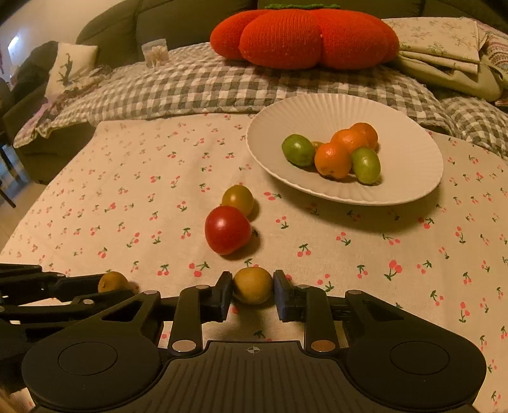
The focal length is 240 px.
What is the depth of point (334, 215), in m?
0.201
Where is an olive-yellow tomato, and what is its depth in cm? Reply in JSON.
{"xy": [238, 199], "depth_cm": 20.2}
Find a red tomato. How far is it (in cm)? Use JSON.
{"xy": [227, 229], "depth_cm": 17.5}
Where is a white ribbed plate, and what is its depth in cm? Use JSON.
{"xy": [413, 152], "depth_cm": 21.2}
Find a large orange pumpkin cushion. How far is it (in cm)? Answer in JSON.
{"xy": [305, 38], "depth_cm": 25.6}
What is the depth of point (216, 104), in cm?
34.4
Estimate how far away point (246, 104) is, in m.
0.331
